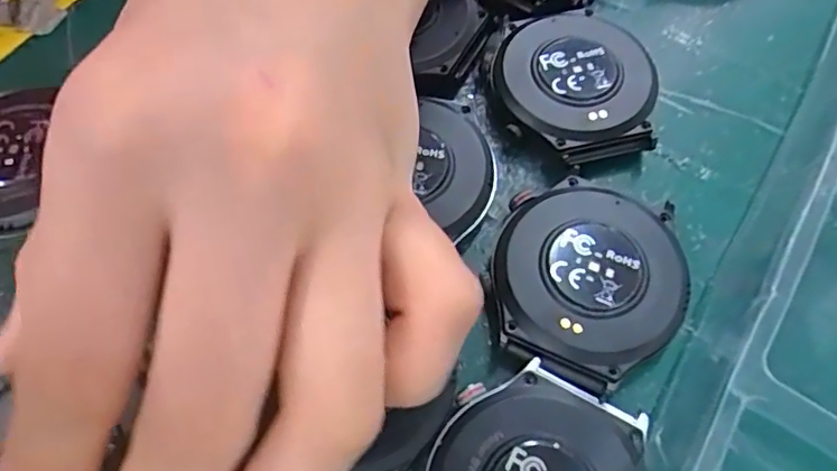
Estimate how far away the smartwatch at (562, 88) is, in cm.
17.2
